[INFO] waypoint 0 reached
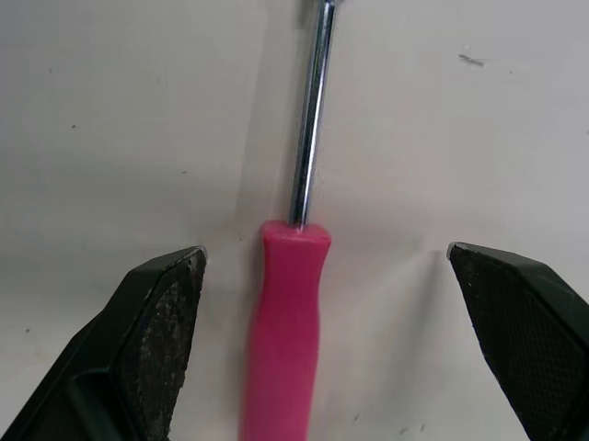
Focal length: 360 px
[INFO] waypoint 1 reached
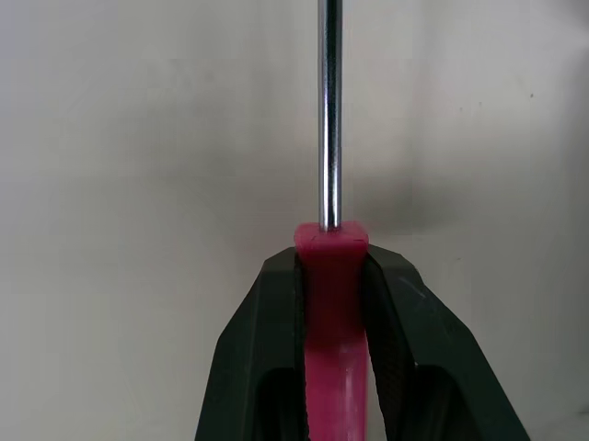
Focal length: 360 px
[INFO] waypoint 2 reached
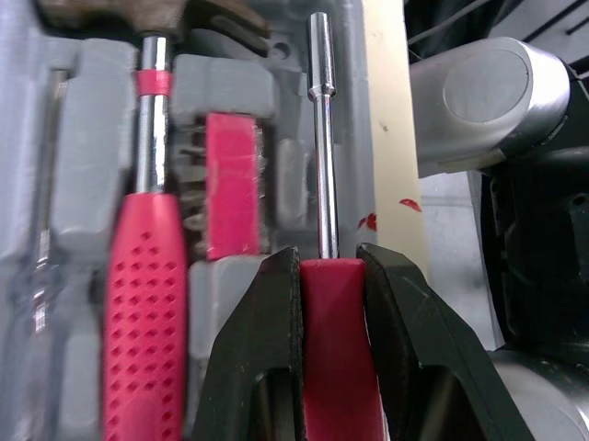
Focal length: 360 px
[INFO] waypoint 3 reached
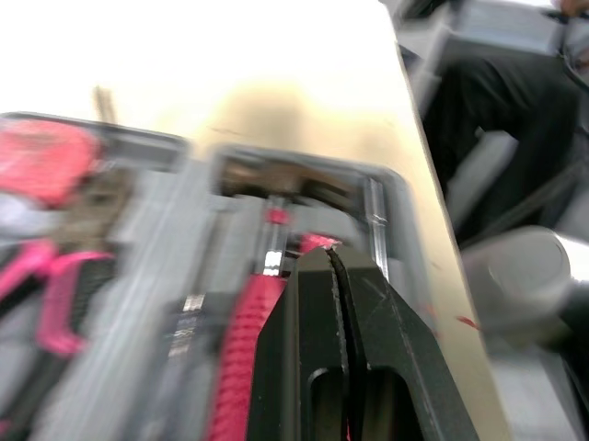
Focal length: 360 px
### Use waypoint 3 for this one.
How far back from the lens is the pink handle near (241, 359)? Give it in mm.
129 mm

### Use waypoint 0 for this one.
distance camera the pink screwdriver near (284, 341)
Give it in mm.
103 mm

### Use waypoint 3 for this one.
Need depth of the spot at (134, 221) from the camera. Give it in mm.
174 mm

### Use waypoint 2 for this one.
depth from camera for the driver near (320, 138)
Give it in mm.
111 mm

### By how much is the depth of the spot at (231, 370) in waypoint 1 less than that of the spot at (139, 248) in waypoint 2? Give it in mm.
46 mm

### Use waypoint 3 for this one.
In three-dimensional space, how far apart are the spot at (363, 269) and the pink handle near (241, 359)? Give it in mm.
73 mm

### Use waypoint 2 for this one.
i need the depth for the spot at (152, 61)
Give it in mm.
119 mm

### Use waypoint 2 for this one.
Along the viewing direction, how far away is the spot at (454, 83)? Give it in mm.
259 mm

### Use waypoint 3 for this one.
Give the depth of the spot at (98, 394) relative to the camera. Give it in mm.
118 mm

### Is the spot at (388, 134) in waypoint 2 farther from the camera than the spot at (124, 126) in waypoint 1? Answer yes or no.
yes

